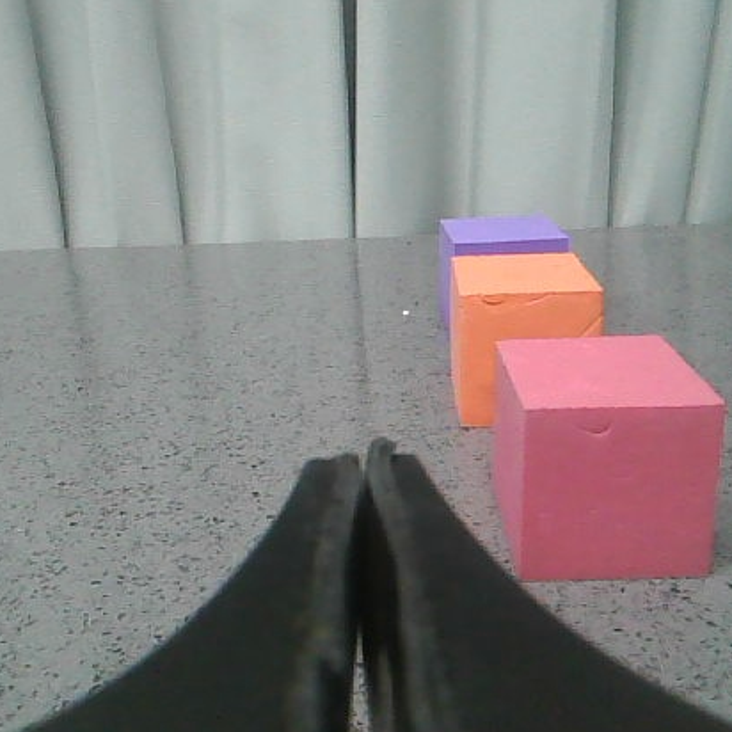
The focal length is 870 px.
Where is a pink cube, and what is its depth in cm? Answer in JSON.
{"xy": [610, 423], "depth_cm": 25.8}
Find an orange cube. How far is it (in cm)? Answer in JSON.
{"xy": [507, 297], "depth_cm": 36.2}
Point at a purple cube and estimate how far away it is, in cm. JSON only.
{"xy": [510, 235], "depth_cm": 47.0}
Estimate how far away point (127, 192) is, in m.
0.72
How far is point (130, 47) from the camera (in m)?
0.68
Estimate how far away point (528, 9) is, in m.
0.67
